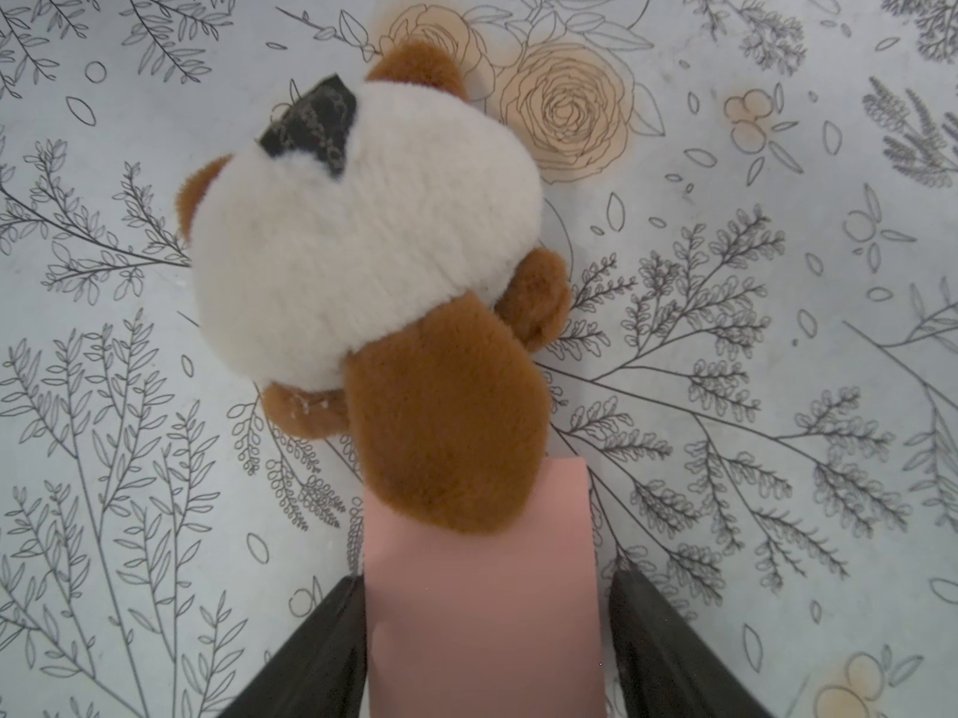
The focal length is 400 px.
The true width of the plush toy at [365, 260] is 7.0 cm.
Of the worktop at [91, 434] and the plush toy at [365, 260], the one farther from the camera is the worktop.
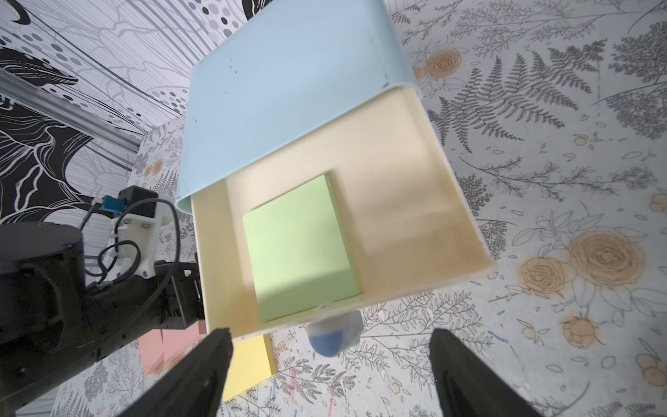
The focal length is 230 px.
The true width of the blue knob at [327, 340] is 1.8 cm.
